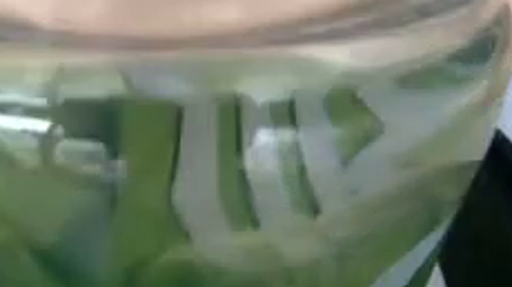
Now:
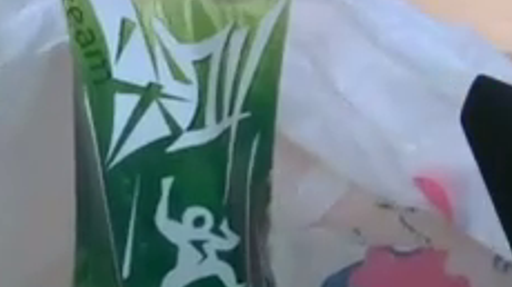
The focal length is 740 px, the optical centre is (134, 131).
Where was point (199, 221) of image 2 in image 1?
out of view
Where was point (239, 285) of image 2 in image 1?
out of view
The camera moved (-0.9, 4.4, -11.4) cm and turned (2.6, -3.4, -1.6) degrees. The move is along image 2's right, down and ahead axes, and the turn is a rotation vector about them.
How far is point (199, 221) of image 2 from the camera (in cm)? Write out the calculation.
In image 1: out of view, so can't triangulate
Depth ≈ 21.2 cm
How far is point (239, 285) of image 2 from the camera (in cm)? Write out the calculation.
In image 1: out of view, so can't triangulate
Depth ≈ 22.9 cm
